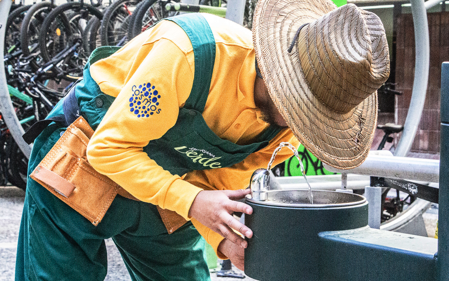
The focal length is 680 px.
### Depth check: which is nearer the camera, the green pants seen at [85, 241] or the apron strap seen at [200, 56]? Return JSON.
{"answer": "apron strap"}

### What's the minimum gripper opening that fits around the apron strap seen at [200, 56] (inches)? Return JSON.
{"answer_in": 2}

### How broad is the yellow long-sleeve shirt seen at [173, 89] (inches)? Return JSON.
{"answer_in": 19}

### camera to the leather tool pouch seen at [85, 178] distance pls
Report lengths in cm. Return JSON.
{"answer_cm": 167}

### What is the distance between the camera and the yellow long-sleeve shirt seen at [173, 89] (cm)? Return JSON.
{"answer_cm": 147}

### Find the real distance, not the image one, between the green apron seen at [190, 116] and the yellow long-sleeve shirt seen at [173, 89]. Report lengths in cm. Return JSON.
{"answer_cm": 13}

